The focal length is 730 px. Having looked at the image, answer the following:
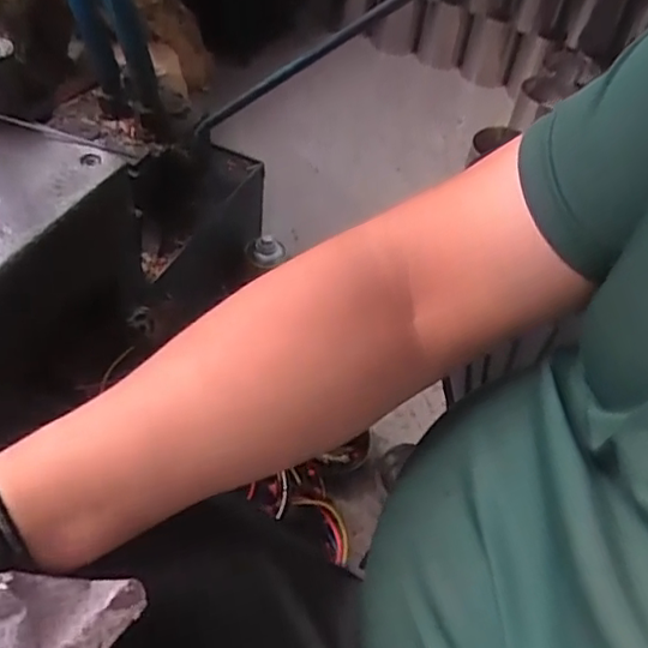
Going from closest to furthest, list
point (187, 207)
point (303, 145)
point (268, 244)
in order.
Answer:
point (187, 207)
point (268, 244)
point (303, 145)

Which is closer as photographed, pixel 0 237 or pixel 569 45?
pixel 0 237

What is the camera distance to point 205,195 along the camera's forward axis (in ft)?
2.947

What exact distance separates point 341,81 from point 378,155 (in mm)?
164

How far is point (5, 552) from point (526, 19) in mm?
1540

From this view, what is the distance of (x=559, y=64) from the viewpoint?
58.15 inches

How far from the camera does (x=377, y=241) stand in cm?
37.8

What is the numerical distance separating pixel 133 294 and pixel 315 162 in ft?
2.161

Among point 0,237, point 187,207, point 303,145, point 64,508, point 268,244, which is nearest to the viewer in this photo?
point 64,508

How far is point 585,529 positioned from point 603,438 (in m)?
0.039

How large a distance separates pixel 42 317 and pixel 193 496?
0.355m

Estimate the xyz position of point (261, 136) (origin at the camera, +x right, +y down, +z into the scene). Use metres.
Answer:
(-0.110, -0.329, 1.258)

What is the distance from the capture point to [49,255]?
24.99 inches

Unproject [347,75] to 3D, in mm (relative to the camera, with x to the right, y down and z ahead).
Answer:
(47, -501, 1446)

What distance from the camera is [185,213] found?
0.881m

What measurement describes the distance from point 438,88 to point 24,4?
3.345 ft

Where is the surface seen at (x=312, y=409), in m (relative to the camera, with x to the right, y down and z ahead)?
(-0.006, 0.045, 0.379)

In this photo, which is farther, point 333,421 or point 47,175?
point 47,175

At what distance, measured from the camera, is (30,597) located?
0.353 meters

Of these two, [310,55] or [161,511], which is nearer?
[161,511]

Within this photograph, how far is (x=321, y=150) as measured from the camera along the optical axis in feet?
4.510

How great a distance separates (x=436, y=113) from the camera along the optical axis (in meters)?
1.609

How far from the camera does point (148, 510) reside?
1.241 ft
